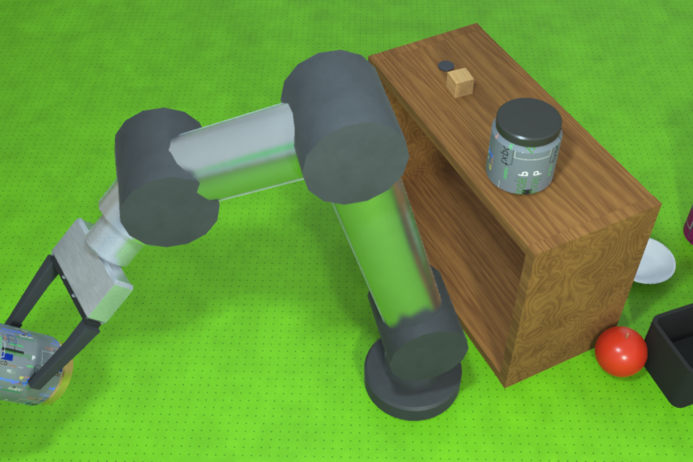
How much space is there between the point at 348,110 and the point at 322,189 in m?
0.09

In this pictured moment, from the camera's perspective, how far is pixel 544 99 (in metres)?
1.25

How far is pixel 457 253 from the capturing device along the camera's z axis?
4.695 ft

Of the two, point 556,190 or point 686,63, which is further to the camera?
point 686,63

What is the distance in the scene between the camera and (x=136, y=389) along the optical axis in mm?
1282

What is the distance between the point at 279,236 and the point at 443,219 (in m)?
0.28

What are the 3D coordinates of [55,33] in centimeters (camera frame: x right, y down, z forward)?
(-63.0, -42.8, 188.6)

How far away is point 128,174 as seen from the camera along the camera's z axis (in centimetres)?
94.0

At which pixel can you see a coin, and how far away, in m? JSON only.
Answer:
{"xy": [446, 66], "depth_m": 1.303}

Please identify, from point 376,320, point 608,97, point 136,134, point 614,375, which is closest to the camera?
point 136,134

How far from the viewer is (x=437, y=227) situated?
146.9 centimetres

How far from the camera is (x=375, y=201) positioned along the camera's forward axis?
0.93m

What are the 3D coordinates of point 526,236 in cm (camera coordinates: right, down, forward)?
(22.2, 0.7, 107.5)

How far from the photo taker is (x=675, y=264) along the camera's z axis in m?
1.40

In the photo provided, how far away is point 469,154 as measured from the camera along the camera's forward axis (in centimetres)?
117.5

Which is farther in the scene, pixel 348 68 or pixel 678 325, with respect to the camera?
pixel 678 325

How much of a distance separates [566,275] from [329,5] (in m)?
1.05

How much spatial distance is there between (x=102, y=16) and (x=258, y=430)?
1.11 meters
